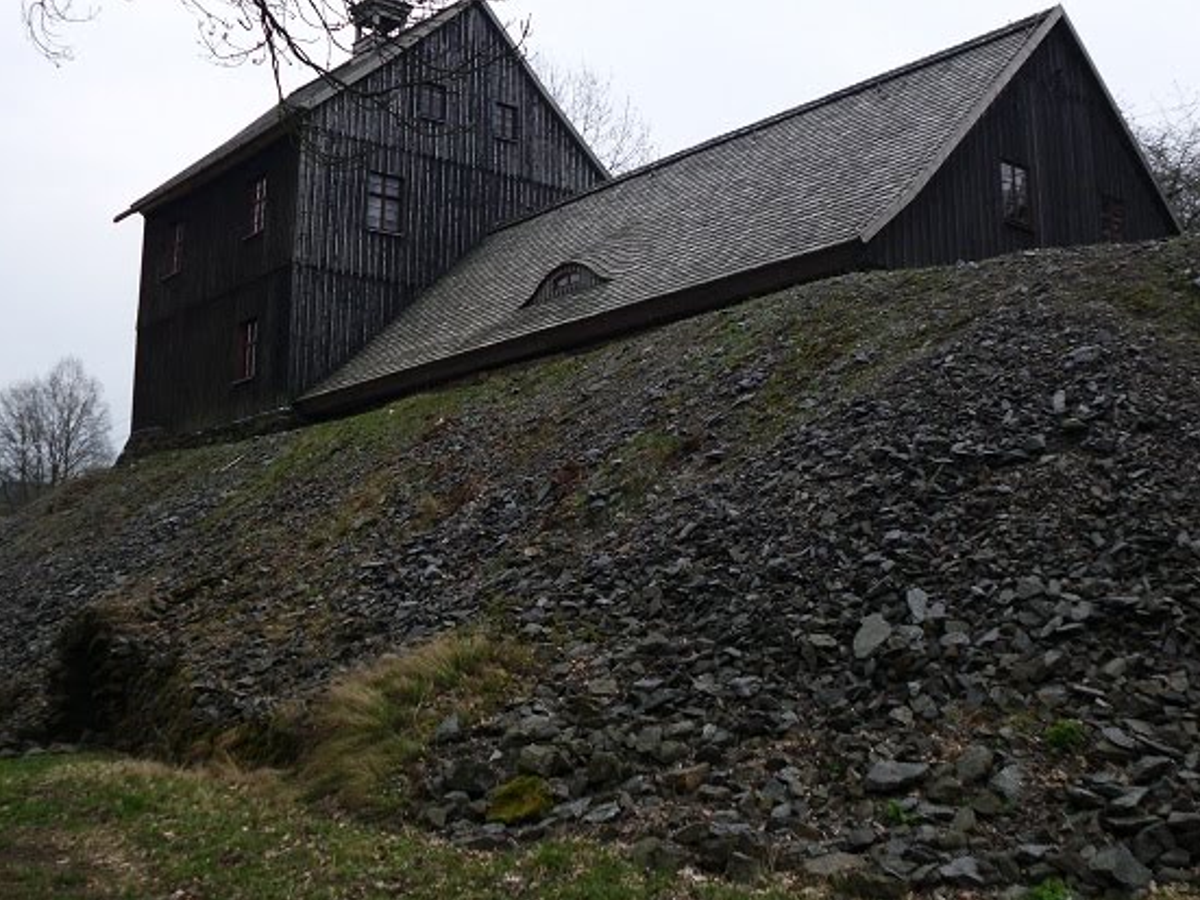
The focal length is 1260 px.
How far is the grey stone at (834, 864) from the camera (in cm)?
641.8
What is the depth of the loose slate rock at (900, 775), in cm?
715.8
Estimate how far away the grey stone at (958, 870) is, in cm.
615.0
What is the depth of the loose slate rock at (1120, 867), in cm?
602.3
